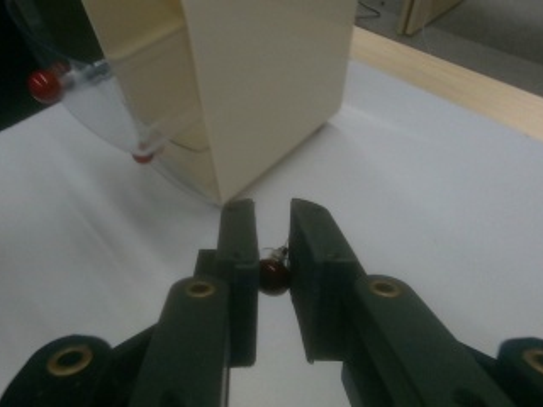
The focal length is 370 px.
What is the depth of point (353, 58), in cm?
46.2
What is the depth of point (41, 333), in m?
0.261
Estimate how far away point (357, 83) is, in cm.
40.0
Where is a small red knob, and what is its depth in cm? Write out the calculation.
Position in the image: (43, 80)
Opposite edges: (31, 94), (58, 80)
Span in pixels = √((58 - 31)² + (94 - 80)²) = 30 px
Actual span ≈ 1.7 cm
Distance = focal length × actual span / span in pixels = 370 × 1.7 / 30 = 21.0 cm
